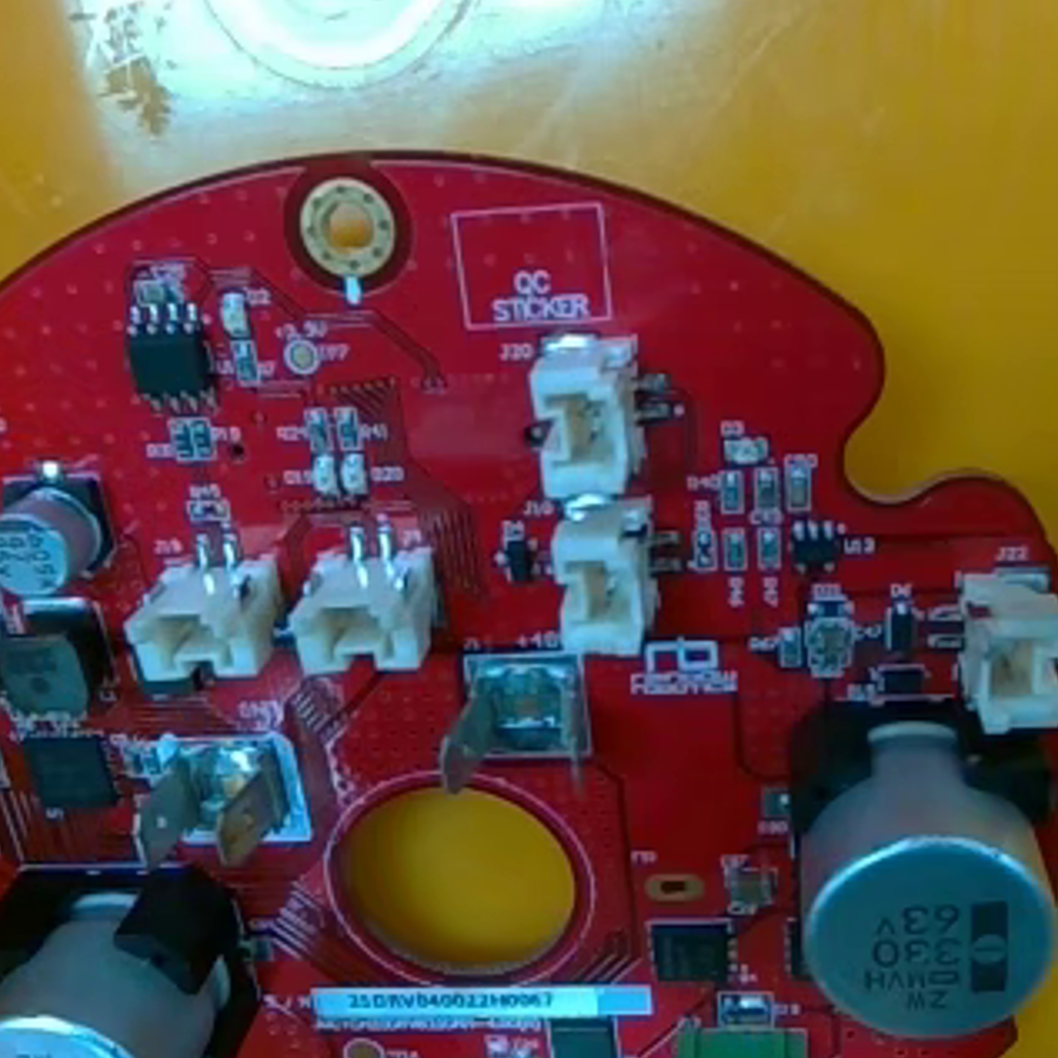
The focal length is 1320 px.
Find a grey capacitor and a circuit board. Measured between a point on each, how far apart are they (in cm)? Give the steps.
Grey capacitor: at (909, 896), depth ~ 8.1 cm
Circuit board: at (292, 392), depth ~ 8.6 cm
Gap across the image ~ 5.1 cm
Depth gap = 8.6 - 8.1 = 0.5 cm
Total distance = sqrt(gap across the image**2 + depth gap**2) = sqrt(5.1**2 + 0.5**2) = 5.1 cm
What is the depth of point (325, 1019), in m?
0.109
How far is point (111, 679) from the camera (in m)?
0.096
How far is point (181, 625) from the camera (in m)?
0.088
